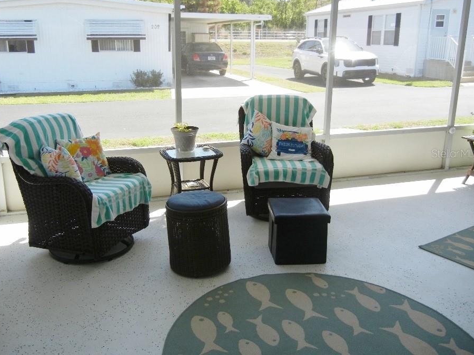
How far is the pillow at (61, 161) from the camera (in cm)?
329.4
